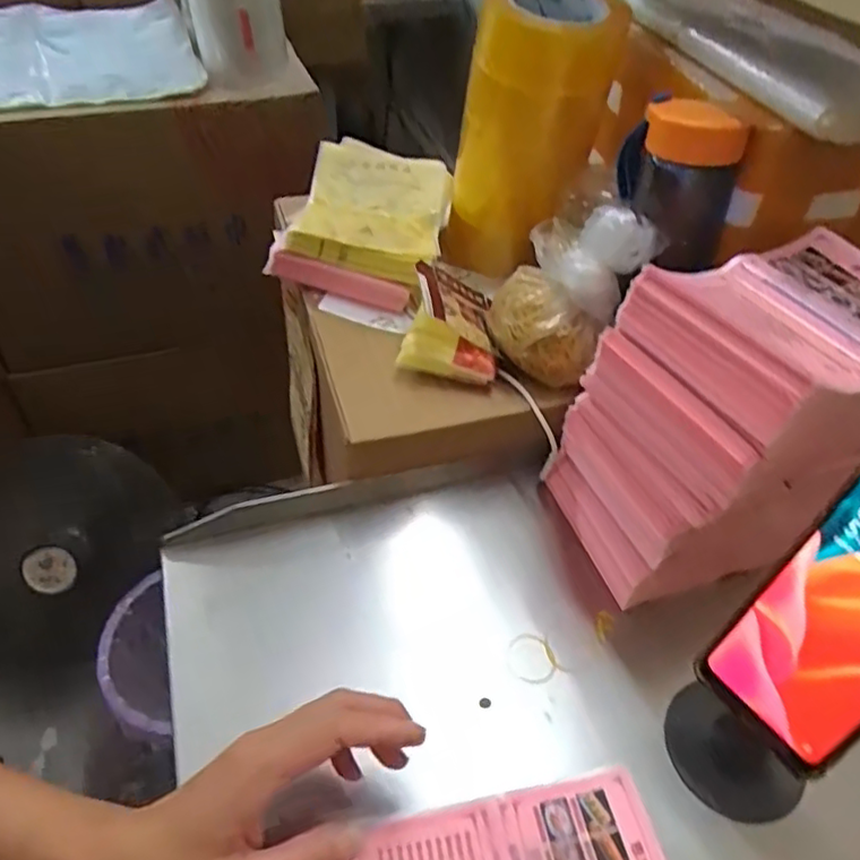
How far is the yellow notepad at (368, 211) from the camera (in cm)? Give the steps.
Edges: (297, 215), (439, 255)
Physical size ≈ 13.7 cm
Size in the image = √((439 − 297)² + (255 − 215)²) = 148 px
Focal length ≈ 690 px
Depth = focal length × physical size / size in the image = 690 × 13.7 / 148 = 63.9 cm
